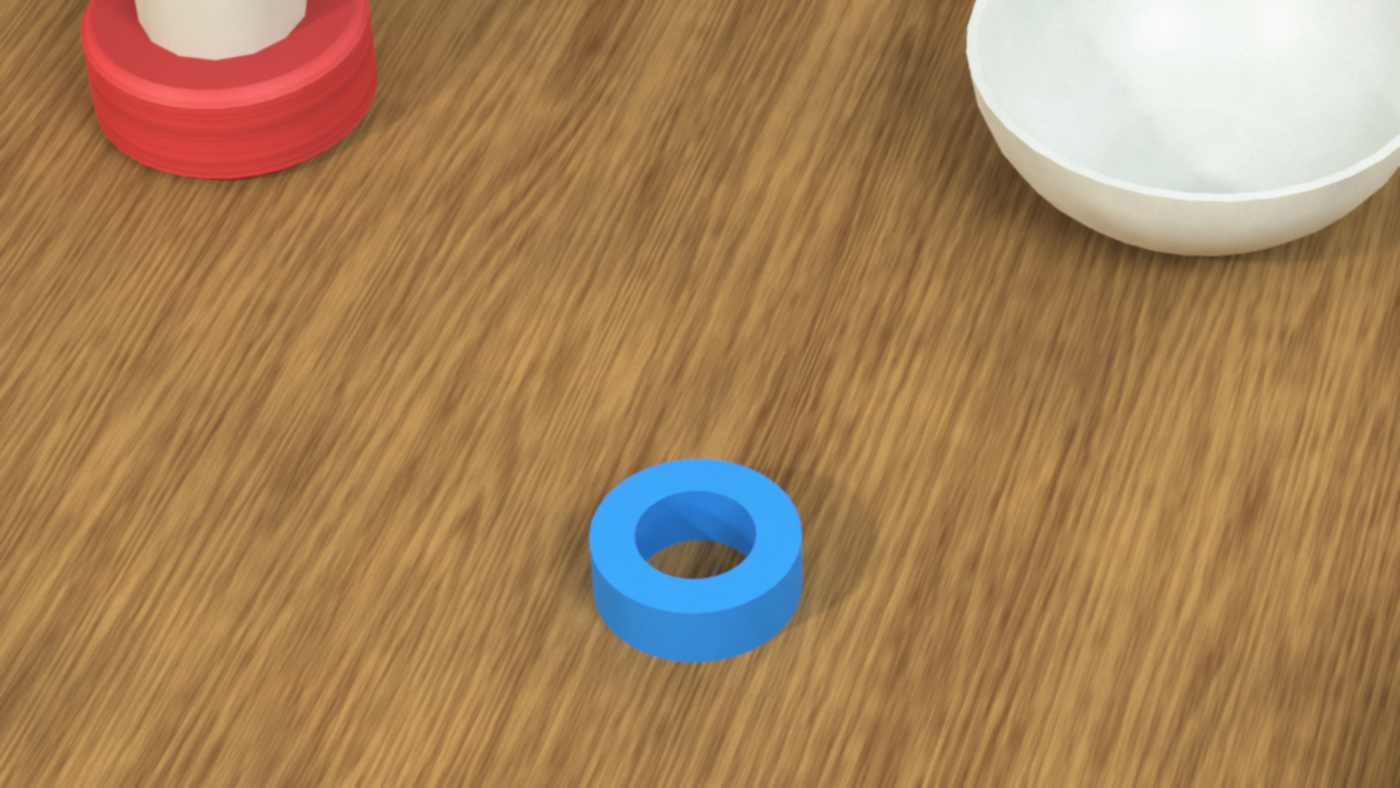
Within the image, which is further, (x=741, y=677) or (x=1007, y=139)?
(x=1007, y=139)

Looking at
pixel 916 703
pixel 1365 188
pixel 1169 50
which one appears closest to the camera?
pixel 916 703

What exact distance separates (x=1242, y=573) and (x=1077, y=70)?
0.198m

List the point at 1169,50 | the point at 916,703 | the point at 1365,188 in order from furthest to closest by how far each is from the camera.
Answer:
the point at 1169,50
the point at 1365,188
the point at 916,703

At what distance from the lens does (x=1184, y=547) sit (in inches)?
37.15

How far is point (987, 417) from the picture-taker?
0.981 metres

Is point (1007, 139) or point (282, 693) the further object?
point (1007, 139)

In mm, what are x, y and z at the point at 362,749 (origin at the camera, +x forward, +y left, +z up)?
(902, 86, -91)

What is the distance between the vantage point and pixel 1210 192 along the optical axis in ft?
3.412

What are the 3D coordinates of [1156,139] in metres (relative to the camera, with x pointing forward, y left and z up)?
(1.058, -0.137, 0.076)

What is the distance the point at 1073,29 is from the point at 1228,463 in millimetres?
168

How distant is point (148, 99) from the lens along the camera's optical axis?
1043 millimetres

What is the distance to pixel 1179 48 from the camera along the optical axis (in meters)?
1.076

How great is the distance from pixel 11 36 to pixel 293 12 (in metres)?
0.114

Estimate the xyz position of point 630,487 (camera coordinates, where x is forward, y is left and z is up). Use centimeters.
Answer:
(94.0, 1.9, -2.5)

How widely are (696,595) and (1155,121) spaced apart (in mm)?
246

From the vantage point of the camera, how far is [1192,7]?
1076mm

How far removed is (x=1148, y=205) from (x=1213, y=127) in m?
0.095

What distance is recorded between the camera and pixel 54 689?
92.0cm

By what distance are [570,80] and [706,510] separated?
20.2cm

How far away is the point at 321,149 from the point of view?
3.495 ft

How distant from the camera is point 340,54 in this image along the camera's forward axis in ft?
3.459
